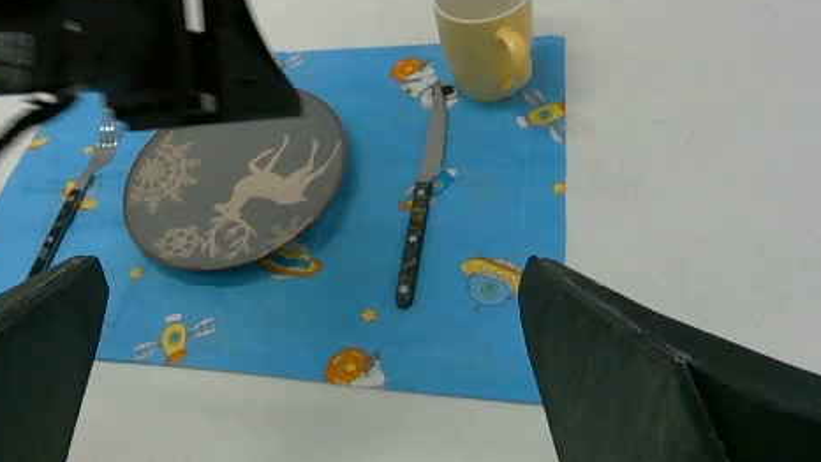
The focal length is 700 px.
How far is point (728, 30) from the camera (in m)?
0.60
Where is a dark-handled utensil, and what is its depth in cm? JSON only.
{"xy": [437, 127], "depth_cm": 61.6}
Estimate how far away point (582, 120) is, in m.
0.58
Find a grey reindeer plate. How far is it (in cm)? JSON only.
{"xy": [217, 194], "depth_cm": 62.8}
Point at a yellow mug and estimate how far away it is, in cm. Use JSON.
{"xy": [480, 23], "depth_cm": 54.2}
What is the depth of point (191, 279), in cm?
58.3
